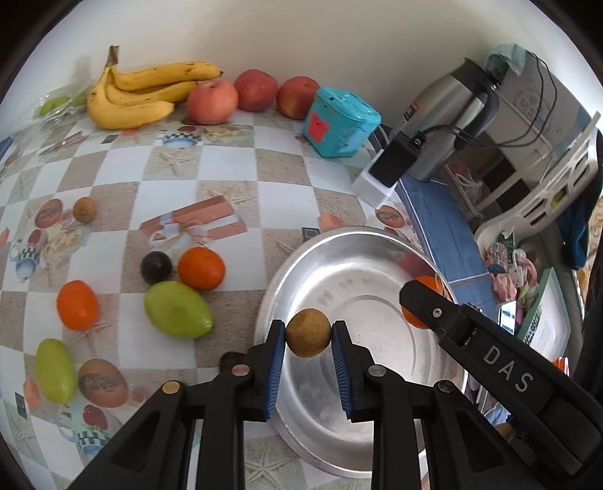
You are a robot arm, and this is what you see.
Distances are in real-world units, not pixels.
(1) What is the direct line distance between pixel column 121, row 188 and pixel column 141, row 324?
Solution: My estimate is 5.9 inches.
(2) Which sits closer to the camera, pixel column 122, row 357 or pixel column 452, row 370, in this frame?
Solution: Should be pixel column 122, row 357.
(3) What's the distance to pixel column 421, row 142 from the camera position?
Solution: Maybe 8.5 inches.
